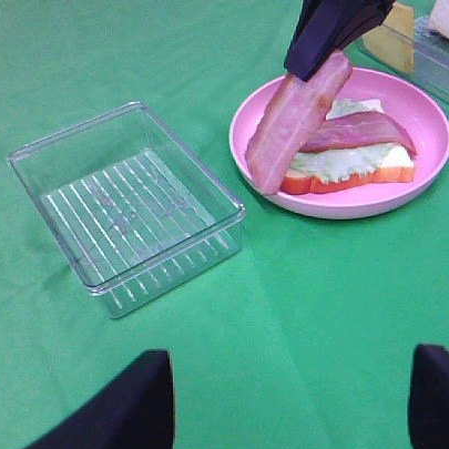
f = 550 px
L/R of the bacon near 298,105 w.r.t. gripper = right
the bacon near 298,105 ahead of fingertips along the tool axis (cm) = 33.9
